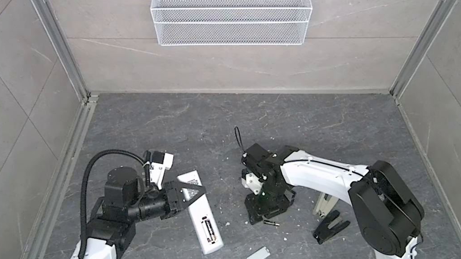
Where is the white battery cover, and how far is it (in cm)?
(256, 257), 84.9 cm
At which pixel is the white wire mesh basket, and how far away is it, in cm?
(176, 20), 95.2 cm
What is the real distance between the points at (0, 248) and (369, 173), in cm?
84.6
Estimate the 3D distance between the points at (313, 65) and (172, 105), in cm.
52.8
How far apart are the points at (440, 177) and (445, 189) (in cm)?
4.2
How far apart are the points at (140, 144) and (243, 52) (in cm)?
47.0
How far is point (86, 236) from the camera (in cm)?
57.9
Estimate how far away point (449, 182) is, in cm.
100.2
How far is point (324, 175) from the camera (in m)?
0.600
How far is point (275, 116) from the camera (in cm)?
115.9
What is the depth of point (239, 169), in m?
1.022
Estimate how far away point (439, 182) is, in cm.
104.5
